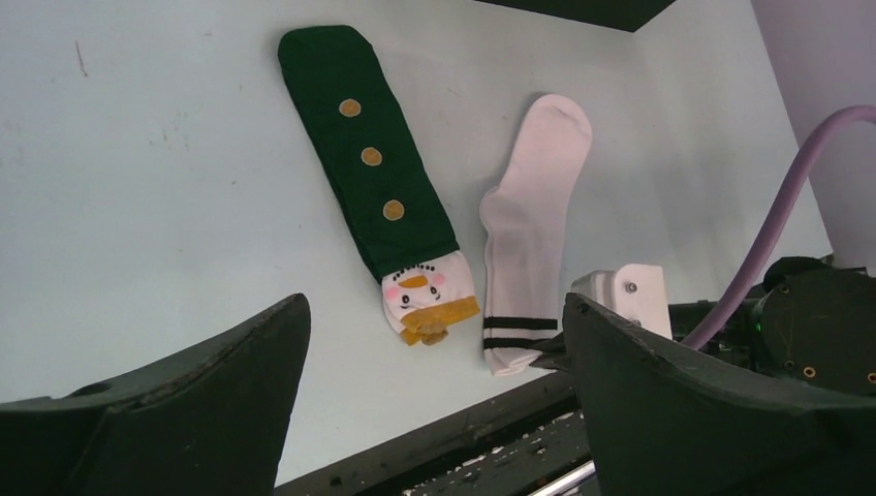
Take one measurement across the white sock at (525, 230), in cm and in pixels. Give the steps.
Physical span ≈ 28.1 cm
Opposite edges: (501, 374), (549, 95)
Span in the image = sqrt((549 - 501)^2 + (374 - 95)^2) = 283 px
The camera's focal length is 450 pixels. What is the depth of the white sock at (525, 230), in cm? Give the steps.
Depth = focal length * physical span / span in the image = 450 * 28.1 / 283 = 44.7 cm
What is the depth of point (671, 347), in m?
0.096
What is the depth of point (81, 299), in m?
0.276
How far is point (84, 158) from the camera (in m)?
0.289
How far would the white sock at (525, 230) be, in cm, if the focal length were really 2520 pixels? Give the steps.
Depth = focal length * physical span / span in the image = 2520 * 28.1 / 283 = 250.2 cm
